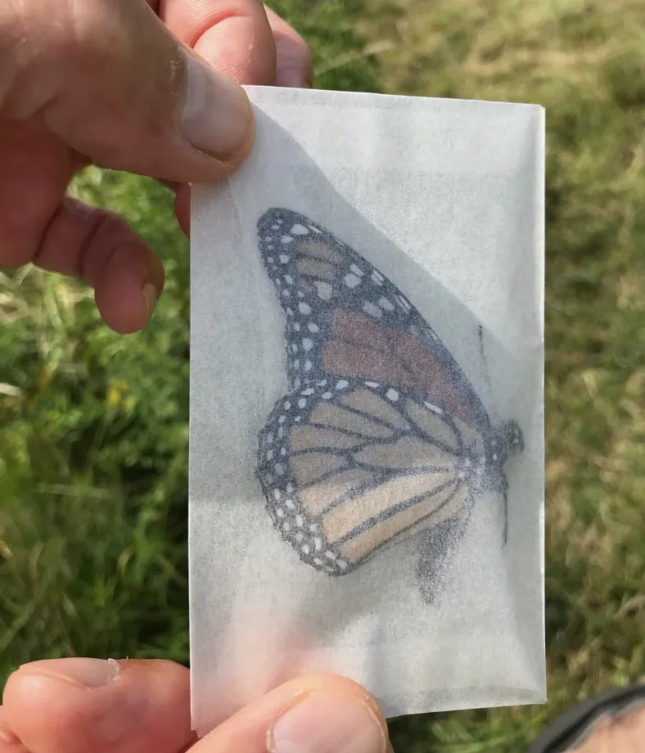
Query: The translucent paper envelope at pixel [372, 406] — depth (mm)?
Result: 162 millimetres
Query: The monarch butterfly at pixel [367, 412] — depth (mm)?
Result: 162 millimetres
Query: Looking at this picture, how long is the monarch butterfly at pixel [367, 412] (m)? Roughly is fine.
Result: 0.06 metres
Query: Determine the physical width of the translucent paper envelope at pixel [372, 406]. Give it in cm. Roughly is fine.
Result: 6 centimetres
